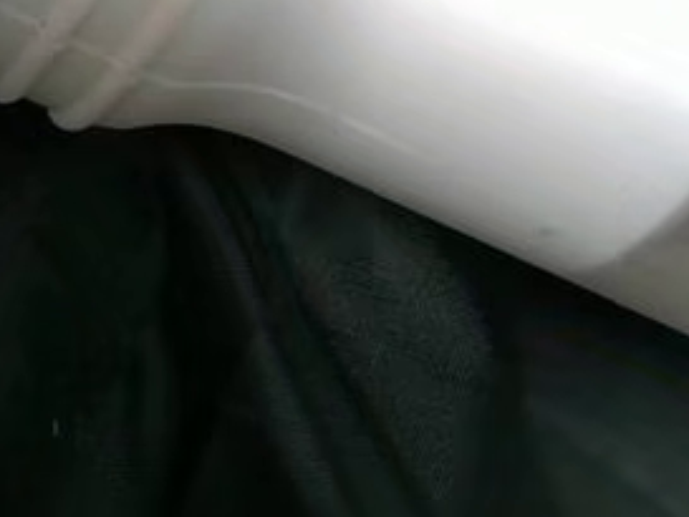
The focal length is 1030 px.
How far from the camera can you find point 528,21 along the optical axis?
0.083 metres

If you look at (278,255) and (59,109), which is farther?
(278,255)

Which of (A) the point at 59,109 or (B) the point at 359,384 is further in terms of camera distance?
(B) the point at 359,384

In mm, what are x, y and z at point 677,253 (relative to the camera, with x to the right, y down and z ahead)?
(33, -1, 100)

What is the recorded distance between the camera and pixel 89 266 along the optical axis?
7.4 cm

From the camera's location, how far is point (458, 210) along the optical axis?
9.7 cm

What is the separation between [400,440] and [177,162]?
1.42 inches

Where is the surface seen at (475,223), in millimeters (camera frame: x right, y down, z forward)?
(13, -4, 99)

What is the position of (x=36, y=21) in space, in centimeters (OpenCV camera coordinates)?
(-2.2, -1.7, 7.1)

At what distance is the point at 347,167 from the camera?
93 mm

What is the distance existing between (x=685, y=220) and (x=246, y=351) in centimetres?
4.4

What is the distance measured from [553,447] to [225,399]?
0.041m

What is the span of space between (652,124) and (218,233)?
0.139 feet

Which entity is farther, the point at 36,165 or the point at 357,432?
the point at 357,432

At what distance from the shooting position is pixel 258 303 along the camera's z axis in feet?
0.336

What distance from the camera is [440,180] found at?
0.093 metres

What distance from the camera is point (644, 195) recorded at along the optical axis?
0.308 feet

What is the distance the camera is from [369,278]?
10.8 centimetres

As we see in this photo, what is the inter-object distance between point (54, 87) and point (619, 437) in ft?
0.260

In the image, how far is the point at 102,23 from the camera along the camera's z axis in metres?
0.072

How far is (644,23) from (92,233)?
0.051 meters
